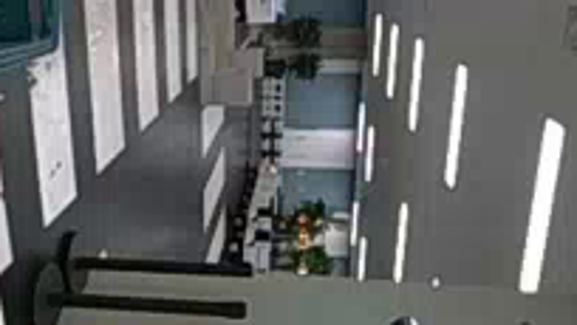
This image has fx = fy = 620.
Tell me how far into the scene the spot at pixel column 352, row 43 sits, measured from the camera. 14.01 meters
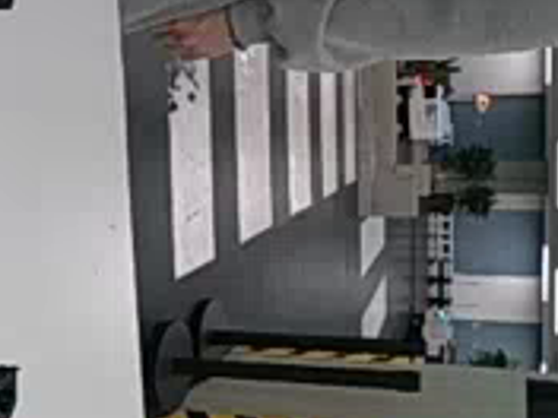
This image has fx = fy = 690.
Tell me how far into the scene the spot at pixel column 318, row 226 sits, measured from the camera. 4.88 meters
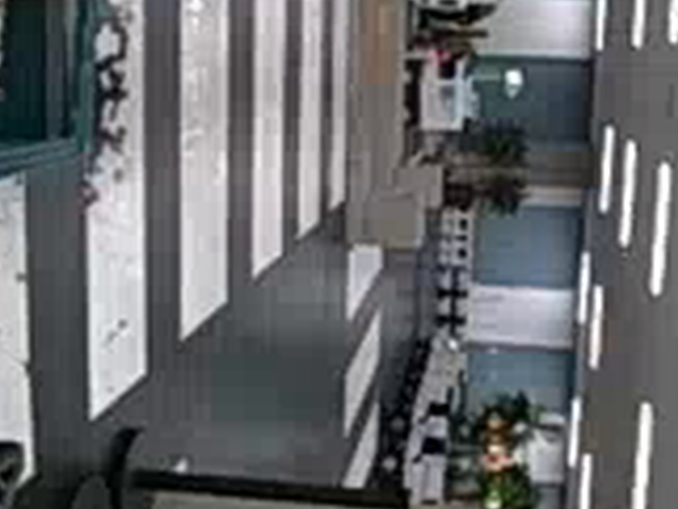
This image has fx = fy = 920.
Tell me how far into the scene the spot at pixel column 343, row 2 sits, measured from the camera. 5.97 meters
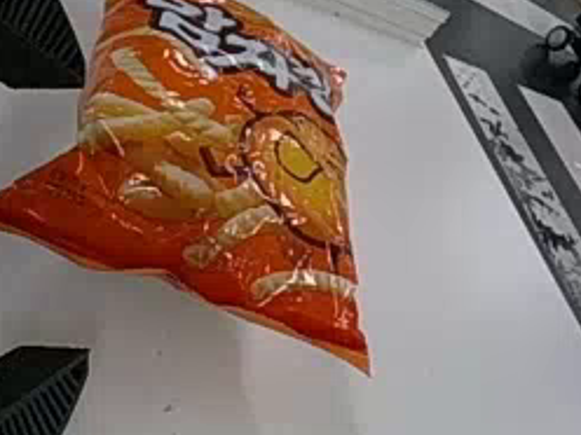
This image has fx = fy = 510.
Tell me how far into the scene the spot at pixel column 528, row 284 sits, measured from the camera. 0.43 meters
